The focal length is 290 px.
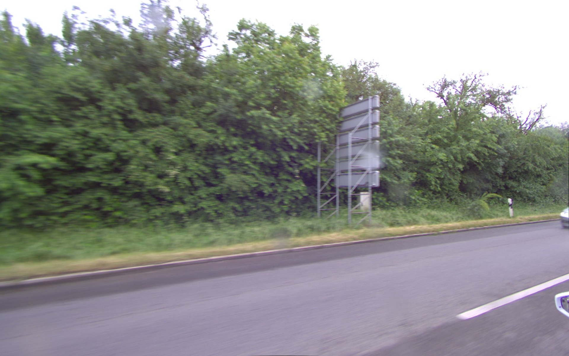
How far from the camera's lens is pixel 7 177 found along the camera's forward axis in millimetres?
6482

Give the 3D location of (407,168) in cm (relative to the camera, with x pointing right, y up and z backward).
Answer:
(690, 67, -1673)

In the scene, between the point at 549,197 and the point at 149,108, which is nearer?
the point at 149,108

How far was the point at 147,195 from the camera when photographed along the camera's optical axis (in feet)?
30.6

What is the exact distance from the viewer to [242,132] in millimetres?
11051

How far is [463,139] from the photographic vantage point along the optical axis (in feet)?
58.6

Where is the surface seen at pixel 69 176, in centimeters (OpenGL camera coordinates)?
(-643, 12, -862)

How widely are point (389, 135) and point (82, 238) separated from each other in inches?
516

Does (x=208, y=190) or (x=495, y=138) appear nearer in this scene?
(x=208, y=190)

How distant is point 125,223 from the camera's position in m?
8.98

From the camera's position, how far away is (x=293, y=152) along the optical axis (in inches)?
466

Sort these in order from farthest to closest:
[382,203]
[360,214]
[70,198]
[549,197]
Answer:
[549,197], [382,203], [360,214], [70,198]

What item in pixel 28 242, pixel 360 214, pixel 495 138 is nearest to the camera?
pixel 28 242

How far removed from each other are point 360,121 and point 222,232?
6395 millimetres

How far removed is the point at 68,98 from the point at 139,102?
6.46 ft

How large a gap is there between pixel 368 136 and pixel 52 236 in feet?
33.8

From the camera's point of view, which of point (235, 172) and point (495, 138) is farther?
point (495, 138)

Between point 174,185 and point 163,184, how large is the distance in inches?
17.8

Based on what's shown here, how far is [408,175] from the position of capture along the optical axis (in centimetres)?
1502

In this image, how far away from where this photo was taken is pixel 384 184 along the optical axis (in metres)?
16.3

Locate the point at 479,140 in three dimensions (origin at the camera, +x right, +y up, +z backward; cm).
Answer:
(1300, 259, -1972)

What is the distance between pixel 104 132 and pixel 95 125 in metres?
0.36

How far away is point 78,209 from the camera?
30.6ft
